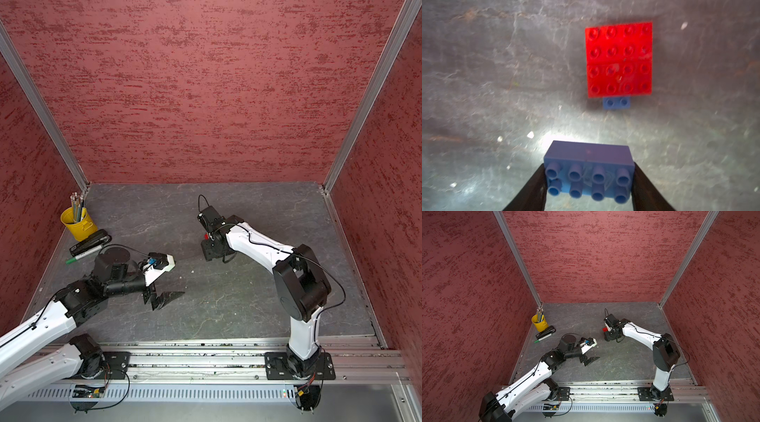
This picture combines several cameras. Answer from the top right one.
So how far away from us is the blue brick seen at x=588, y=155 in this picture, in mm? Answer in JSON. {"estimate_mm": 86}
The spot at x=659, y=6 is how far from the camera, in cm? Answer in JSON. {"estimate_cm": 14.0}
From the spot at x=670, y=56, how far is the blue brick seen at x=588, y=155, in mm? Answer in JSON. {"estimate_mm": 148}
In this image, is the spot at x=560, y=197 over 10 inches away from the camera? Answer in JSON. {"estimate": false}
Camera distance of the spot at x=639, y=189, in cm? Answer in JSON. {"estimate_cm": 7.5}
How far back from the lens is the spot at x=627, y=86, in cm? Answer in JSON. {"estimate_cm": 11.9}
